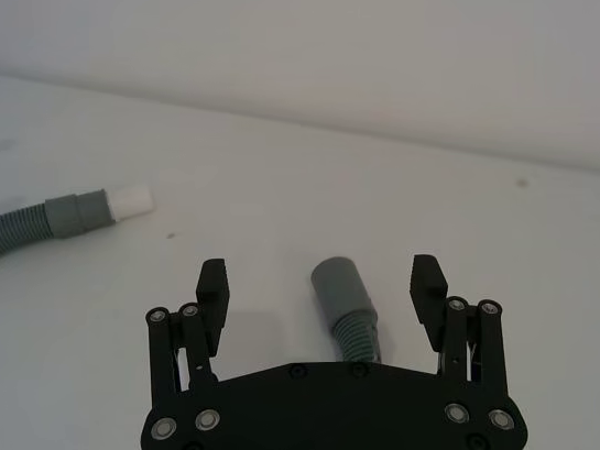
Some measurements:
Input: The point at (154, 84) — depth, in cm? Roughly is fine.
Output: 43 cm.
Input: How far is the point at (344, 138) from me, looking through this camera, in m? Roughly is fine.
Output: 0.40 m.
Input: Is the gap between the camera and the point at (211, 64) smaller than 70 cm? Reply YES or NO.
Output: YES.
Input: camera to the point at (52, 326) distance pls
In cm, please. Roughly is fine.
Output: 23 cm.
